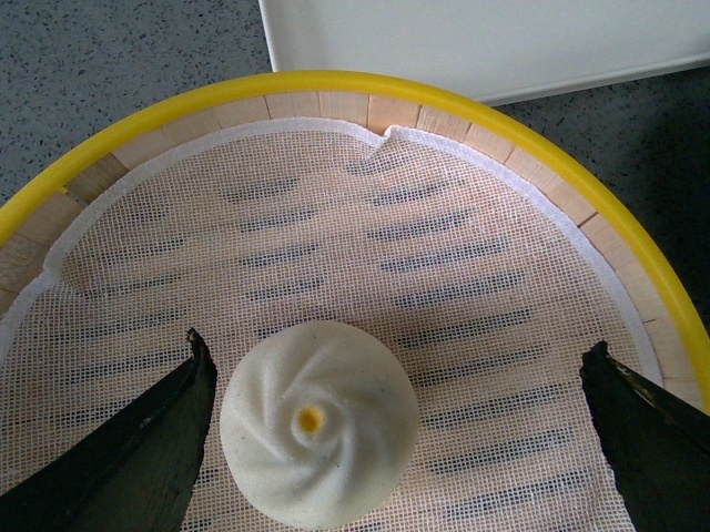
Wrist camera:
Q: In the gripper's frame, what's the up/down move from the current aim to the yellow-rimmed wooden steamer basket at 373,102? A rough figure will do.
A: up 2 inches
Q: How far should the end effector advance along its axis to be level with the yellow-rimmed wooden steamer basket at 373,102? A rough figure will do.
A: 3 inches
